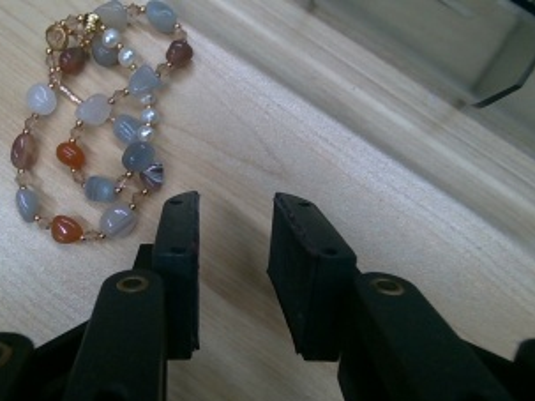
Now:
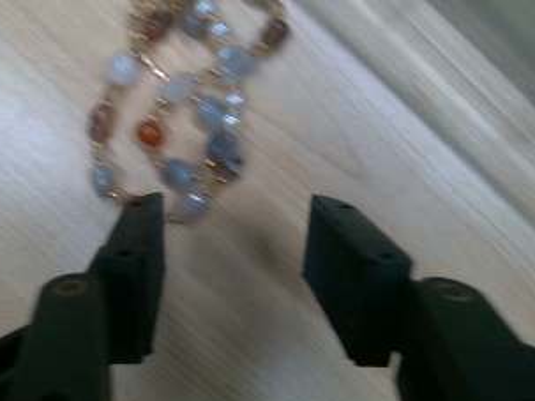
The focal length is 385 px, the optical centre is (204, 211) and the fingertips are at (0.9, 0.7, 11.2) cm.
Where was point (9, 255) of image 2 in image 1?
out of view
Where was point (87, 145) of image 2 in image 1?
[12, 174]
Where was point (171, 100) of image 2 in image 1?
[86, 120]
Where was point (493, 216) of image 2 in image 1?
[421, 198]
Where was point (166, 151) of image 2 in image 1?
[89, 170]
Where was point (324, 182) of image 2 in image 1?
[247, 184]
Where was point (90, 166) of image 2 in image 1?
[15, 193]
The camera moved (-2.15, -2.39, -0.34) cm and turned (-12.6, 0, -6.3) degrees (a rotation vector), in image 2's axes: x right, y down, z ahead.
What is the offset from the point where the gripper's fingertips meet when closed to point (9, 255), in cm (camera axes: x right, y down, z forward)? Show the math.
In image 1: out of view, so can't triangulate
Depth by eye ≈ 12.4 cm
Right of the camera = (x − centre x) × depth ÷ focal length = (9 − 204) × 12.4 ÷ 385 = -6.3 cm
Down from the camera = (y − centre y) × depth ÷ focal length = (255 − 211) × 12.4 ÷ 385 = 1.4 cm
From the fingertips = (right, down, depth) − fingertips = (-6.3, 1.4, 12.4) − (0.9, 0.7, 11.2) = (-7.2, 0.7, 1.2) cm
If I closed now, would that point be between the fingertips? no
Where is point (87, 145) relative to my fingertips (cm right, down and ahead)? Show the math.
In image 1: (12, 174)
Lens distortion: small
Corrected for the turn = (12, 174) rotated by (12.6, 0, 6.3) degrees = (12, 63)
Disparity in y = 63 − 145 = -82 px
Pixels from centre = 63 − 211 = -148 px
Depth = (focal length × move down − pixels from centre × move ahead) ÷ disparity = (385 × (-2.39) − (-148) × (-0.34)) ÷ (-82) = (-920.15 − 50.32) ÷ (-82) = -970.47 ÷ (-82) = 11.8 cm
Right of the camera = (x − centre x) × depth ÷ focal length = (87 − 204) × 11.8 ÷ 385 = -3.6 cm
Down from the camera = (y − centre y) × depth ÷ focal length = (145 − 211) × 11.8 ÷ 385 = -2.0 cm
From the fingertips = (right, down, depth) − fingertips = (-3.6, -2.0, 11.8) − (0.9, 0.7, 11.2) = (-4.5, -2.7, 0.6) cm
If I closed now, would that point be between the fingertips? no
